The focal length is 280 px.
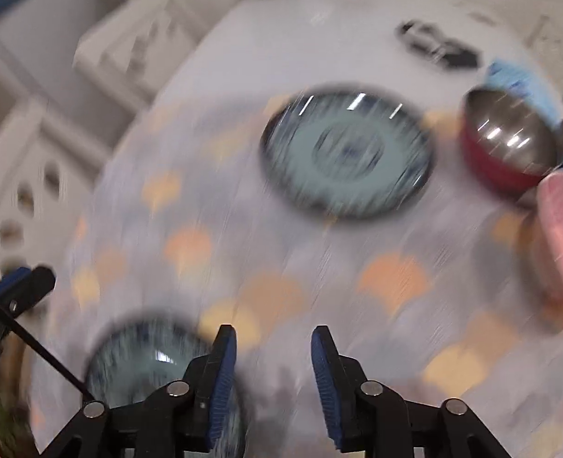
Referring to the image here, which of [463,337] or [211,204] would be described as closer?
[463,337]

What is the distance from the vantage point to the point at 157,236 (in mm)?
288

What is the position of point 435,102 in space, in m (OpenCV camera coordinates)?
(0.208, -0.177, 0.317)

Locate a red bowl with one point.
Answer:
(502, 147)

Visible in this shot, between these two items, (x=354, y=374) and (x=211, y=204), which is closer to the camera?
(x=354, y=374)

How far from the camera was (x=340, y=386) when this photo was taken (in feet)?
0.25

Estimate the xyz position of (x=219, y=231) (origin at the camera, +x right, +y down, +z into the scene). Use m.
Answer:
(-0.060, 0.002, 0.274)

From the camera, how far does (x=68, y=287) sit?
28.3 centimetres

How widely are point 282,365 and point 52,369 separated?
0.30 meters

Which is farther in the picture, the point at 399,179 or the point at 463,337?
the point at 399,179

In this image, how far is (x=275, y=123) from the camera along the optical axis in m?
0.31

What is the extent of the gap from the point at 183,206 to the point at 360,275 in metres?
0.20

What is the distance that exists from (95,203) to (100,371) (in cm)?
23.2

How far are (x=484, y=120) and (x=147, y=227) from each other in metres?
0.39

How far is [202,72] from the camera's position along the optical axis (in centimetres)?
45.7

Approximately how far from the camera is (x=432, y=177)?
0.26 meters

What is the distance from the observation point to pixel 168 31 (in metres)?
0.55

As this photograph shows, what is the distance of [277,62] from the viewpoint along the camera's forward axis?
41.9 centimetres
